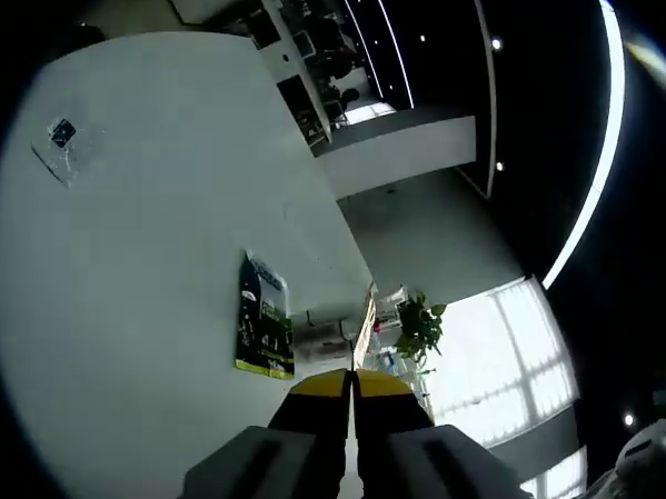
Q: How far away does the spot at x=483, y=326 sit from the point where this was shot? Answer in centimetres.
A: ~210.4 centimetres
Q: what is distance of the tube seen at x=321, y=337 to the camera
Answer in centimetres.
A: ~32.7 centimetres
Q: For this image, is the spot at x=337, y=227 less than 200 centimetres away from the camera?
A: yes
Q: What's the 3D distance the tube seen at x=321, y=337 to the sachet seen at x=262, y=320? Answer in centimetres.
A: ~9.4 centimetres
Q: what's the real distance the spot at x=245, y=403 to the spot at x=444, y=183
Answer in centimetres.
A: ~390.9 centimetres
